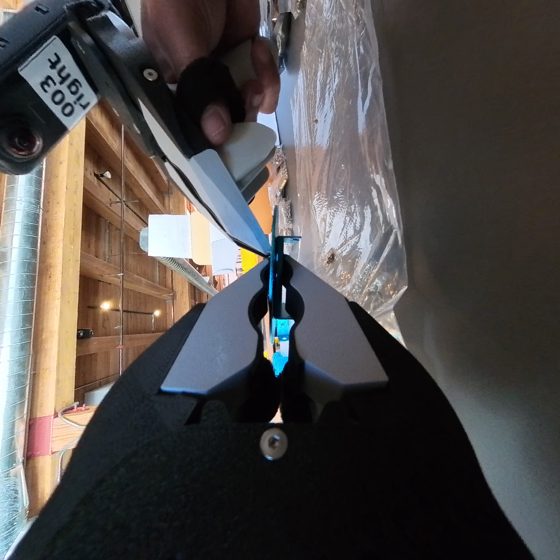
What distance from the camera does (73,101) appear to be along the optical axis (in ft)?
0.495

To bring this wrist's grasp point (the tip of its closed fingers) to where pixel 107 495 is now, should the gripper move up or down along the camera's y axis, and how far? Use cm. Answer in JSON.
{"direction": "down", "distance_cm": 5.3}

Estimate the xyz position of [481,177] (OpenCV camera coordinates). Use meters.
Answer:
(0.062, -0.032, 0.073)

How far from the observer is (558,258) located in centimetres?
5.6

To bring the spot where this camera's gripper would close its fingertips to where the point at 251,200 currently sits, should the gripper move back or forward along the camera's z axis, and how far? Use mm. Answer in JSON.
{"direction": "forward", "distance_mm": 35}

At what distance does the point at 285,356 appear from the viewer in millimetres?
522

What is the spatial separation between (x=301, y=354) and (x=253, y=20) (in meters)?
0.199

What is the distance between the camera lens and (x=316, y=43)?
19.5cm

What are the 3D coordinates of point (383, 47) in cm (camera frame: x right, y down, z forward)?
(5.0, -11.1, 11.3)

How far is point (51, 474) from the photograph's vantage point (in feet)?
7.064

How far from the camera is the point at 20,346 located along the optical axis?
200.9 centimetres

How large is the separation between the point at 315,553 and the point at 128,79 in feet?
0.585

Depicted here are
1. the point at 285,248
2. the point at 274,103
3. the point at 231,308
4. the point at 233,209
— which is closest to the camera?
the point at 231,308

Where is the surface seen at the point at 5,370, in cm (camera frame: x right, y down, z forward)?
(-224.0, 73.8, 191.5)

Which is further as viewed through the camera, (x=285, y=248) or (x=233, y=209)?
(x=285, y=248)

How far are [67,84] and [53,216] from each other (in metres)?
3.453

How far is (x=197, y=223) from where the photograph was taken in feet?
4.577

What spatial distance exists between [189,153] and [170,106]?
22mm

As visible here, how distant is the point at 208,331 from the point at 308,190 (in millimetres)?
216

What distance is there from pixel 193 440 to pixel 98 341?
4.536 metres

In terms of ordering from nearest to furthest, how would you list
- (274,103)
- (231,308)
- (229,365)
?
(229,365) → (231,308) → (274,103)

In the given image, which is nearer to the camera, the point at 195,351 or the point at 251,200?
the point at 195,351

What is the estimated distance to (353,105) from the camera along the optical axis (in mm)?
145

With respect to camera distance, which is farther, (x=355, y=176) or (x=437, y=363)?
(x=355, y=176)

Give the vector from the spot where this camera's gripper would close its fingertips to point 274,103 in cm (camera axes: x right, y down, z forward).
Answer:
(-0.5, -12.0, 2.6)

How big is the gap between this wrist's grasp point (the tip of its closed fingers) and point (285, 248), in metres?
0.266

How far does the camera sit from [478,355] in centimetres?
7.9
